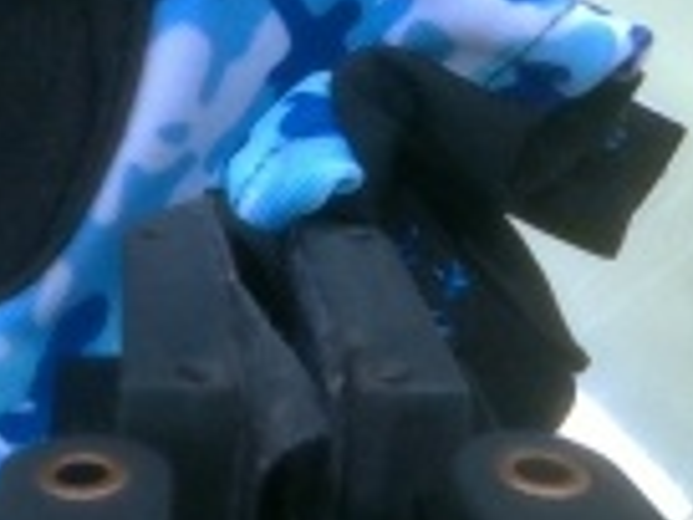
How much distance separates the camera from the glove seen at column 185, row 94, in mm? 117 mm
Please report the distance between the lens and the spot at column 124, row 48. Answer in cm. 11.9 cm
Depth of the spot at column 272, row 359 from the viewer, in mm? 89 mm
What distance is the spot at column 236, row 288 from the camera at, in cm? 9.4 cm
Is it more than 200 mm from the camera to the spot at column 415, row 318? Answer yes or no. no
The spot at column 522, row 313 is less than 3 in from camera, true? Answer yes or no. no
